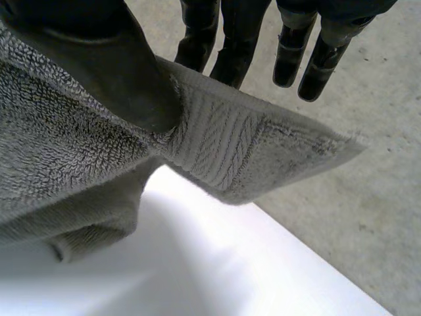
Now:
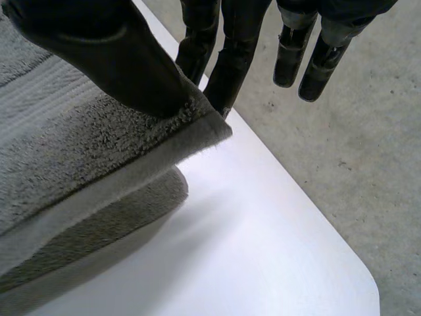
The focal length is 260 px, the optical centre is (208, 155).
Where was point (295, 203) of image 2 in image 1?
[328, 283]
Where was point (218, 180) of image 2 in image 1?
[247, 278]
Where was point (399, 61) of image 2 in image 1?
[386, 122]
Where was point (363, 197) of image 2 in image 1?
[396, 261]
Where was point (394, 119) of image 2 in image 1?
[400, 175]
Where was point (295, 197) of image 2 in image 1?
[326, 275]
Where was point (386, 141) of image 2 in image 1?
[400, 198]
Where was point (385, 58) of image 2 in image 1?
[372, 120]
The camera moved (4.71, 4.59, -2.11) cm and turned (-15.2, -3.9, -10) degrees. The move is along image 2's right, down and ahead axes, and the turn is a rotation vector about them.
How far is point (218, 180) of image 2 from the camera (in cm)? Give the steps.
Match in image 1: (247, 278)
Lens distortion: small
With the camera's turn undone = (247, 278) rotated by (15.2, 3.9, 10) degrees = (247, 208)
Shift in x = 247 − 218 = 29 px
Pixels from centre = 247 − 208 = 39 px
Depth = (focal length × move right − pixels from centre × move ahead) / shift = (260 × 4.71 − 39 × (-2.11)) / 29 = (1224.6 − (-82.29)) / 29 = 1306.89 / 29 = 45.1 cm
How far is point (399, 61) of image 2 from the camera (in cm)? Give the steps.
Match in image 1: (386, 122)
Lens distortion: small
With the camera's turn undone = (386, 122) rotated by (15.2, 3.9, 10) degrees = (435, 82)
Shift in x = 435 − 399 = 36 px
Pixels from centre = 435 − 208 = 227 px
Depth = (focal length × move right − pixels from centre × move ahead) / shift = (260 × 4.71 − 227 × (-2.11)) / 36 = (1224.6 − (-478.97)) / 36 = 1703.57 / 36 = 47.3 cm
